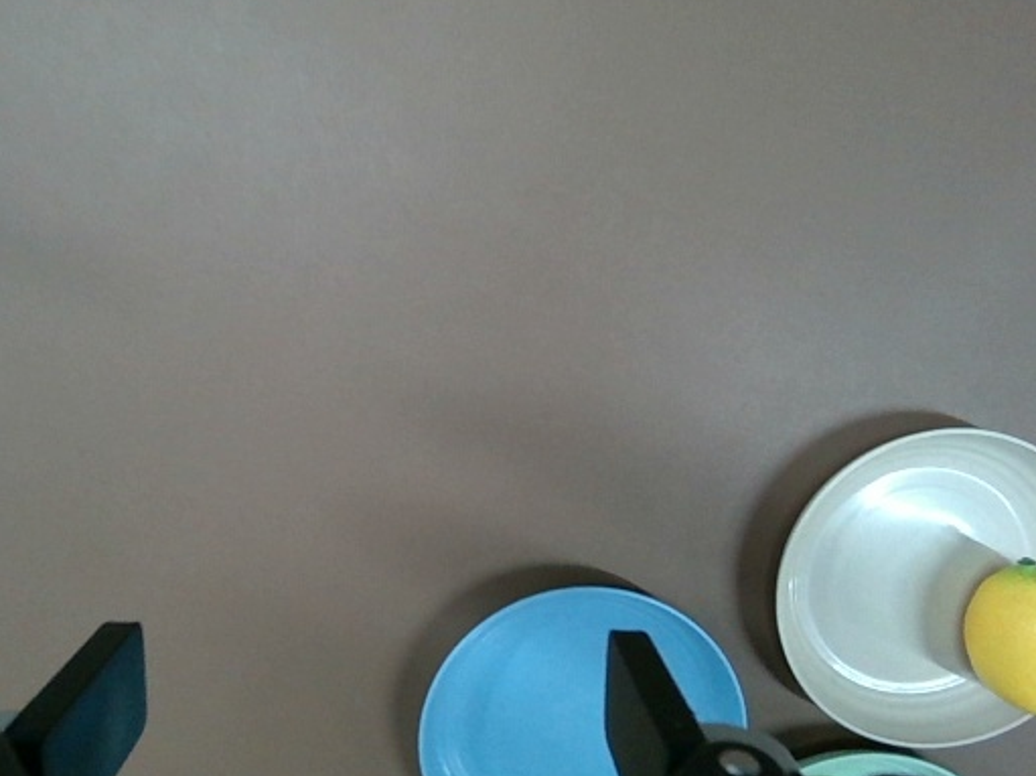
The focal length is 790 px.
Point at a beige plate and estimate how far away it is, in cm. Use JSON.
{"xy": [886, 586], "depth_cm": 47.2}
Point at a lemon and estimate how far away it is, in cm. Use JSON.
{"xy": [1018, 637], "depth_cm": 42.7}
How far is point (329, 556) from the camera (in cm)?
47.7
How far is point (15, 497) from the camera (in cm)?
47.1
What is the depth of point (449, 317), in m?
0.46
